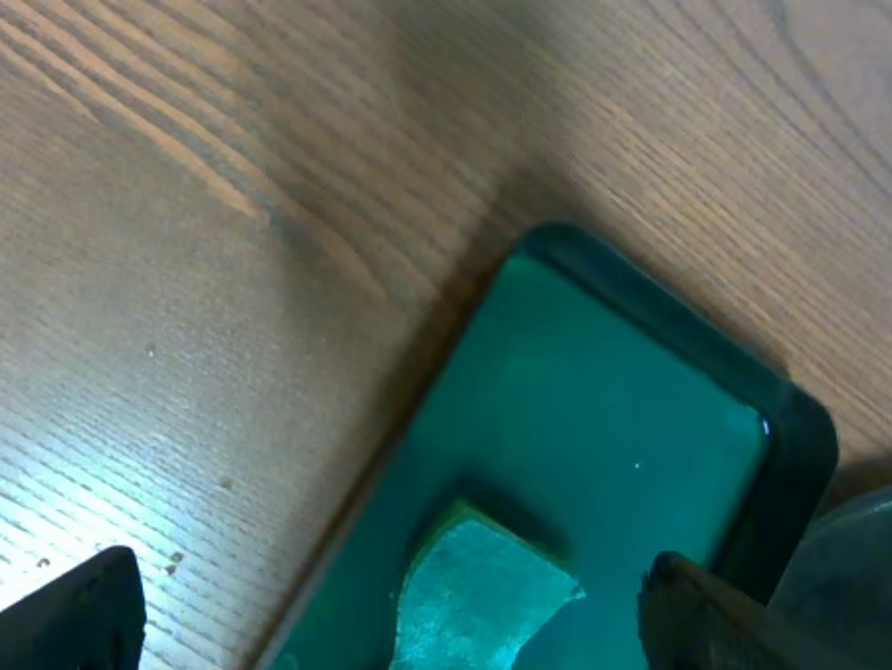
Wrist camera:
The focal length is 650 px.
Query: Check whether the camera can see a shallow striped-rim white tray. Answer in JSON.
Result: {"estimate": false}
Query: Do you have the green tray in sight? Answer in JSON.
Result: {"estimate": true}
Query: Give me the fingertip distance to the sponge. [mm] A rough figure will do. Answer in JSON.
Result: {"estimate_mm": 188}
